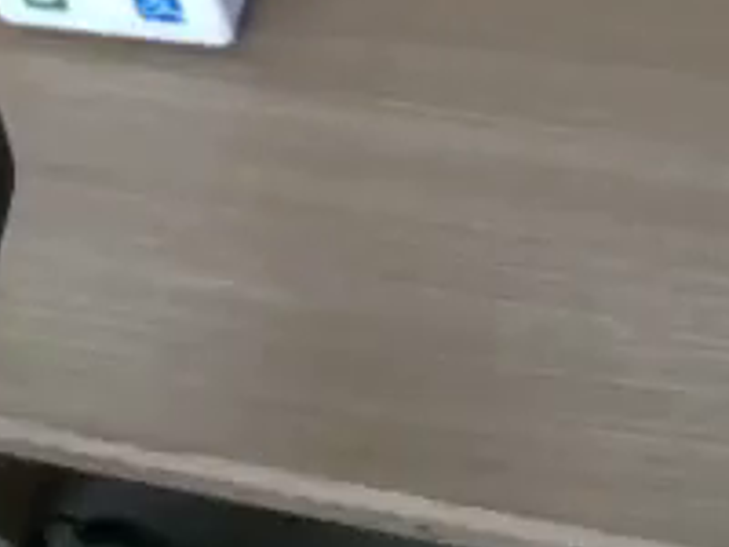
Work out how far pixel (552,421) is from the camera's viewpoint.
Answer:
0.377 metres
If you measured straight from pixel (698,154) to pixel (552,421) with a ruler, what would you get?
Answer:
0.107 metres
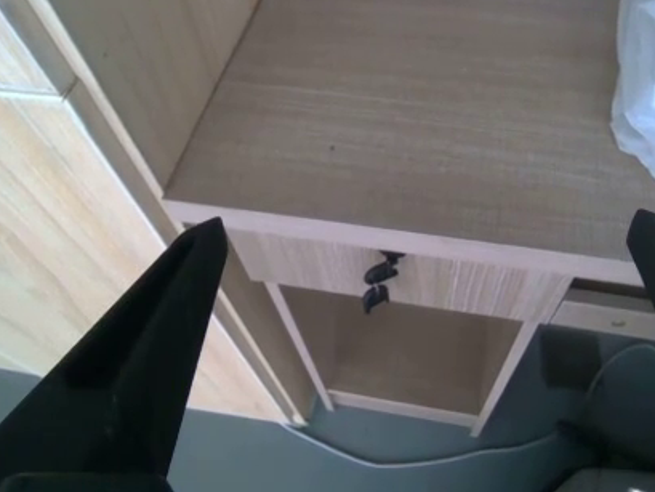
Work out how far pixel (570,465) is from the camera's viewpoint.
Answer:
0.914 metres
If you measured straight from pixel (176,13) to pixel (112,50) with a ruler, what would you get?
Answer:
0.082 metres
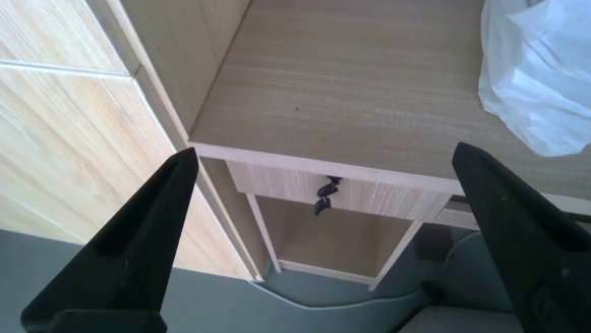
Work out how far the bag at (556,64) is from the camera's viewpoint.
Answer:
0.313 metres
If you measured straight from the bag at (556,64) to pixel (379,77) with a ruler, what would you get?
Answer:
0.182 metres
